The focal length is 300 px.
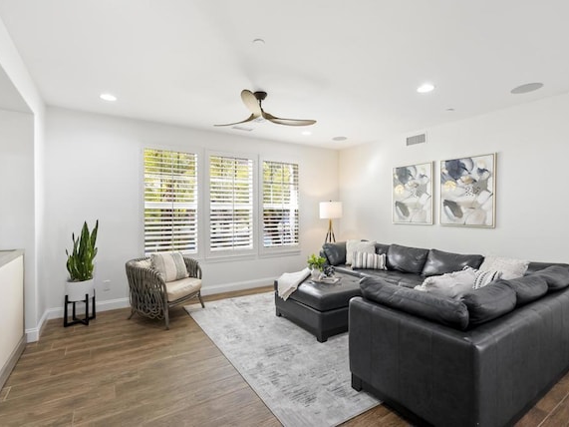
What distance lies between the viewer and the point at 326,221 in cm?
659

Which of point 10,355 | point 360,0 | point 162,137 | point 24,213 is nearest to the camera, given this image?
point 360,0

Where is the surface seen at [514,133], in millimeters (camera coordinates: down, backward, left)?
(-1032, -3954, -2962)

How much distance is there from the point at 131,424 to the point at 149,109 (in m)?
3.55

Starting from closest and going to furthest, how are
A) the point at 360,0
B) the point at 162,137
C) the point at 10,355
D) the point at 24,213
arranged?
the point at 360,0, the point at 10,355, the point at 24,213, the point at 162,137

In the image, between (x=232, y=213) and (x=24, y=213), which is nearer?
(x=24, y=213)

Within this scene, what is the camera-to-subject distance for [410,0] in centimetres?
200

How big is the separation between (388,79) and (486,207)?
2.37 m

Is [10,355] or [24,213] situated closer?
[10,355]

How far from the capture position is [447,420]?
1.76 metres

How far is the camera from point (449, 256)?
428cm

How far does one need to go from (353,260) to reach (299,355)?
7.86ft

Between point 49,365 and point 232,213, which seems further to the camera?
point 232,213

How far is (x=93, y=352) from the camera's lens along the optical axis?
3068 millimetres

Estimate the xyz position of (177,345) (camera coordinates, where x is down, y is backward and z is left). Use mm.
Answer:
(1409, -3237, 1138)

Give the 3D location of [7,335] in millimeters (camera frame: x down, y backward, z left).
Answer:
(1072, -2648, 2433)

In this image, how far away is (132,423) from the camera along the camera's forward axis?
205cm

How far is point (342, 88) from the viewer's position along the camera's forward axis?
341 cm

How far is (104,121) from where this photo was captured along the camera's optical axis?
14.1 feet

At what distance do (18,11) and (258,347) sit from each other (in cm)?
338

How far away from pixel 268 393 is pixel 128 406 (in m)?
1.04

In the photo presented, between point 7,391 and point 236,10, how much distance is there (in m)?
3.40

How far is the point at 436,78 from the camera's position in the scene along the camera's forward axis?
3.14 m
